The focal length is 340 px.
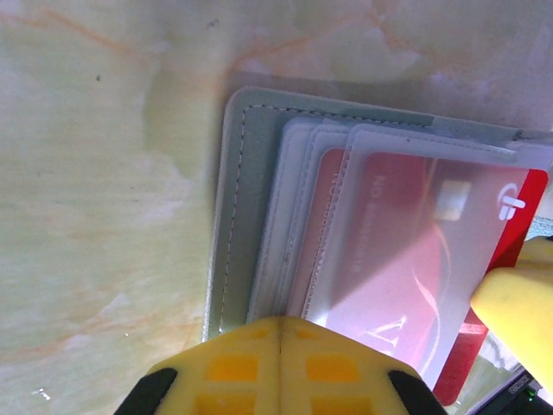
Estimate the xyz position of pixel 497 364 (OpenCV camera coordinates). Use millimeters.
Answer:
(196, 140, 299)

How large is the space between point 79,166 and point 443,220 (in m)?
0.09

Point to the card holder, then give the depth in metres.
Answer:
[238, 217], 0.078 metres

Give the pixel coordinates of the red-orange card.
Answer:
[529,201]

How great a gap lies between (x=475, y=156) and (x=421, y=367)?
0.247 feet

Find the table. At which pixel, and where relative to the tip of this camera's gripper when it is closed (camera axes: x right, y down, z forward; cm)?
(104, 173), offset (-3.2, -3.6, -3.4)

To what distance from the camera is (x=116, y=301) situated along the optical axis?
7.2 cm

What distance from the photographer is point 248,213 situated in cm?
7.9

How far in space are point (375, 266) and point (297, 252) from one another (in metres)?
0.03

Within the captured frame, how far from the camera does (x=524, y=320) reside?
8.9 cm

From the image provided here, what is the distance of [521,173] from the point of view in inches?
3.65

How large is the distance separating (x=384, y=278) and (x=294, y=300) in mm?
28

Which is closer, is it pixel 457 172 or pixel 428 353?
pixel 457 172

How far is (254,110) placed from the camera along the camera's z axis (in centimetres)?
7.1

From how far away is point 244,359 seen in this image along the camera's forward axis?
70 millimetres

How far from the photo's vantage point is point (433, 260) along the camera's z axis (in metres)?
0.10

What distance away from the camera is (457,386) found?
12.8 centimetres

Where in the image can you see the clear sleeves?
(302,173)

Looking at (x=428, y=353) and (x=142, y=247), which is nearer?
(x=142, y=247)

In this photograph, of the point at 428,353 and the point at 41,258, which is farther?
the point at 428,353

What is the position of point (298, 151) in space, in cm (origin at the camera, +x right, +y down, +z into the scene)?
(0.5, -1.2, 7.5)
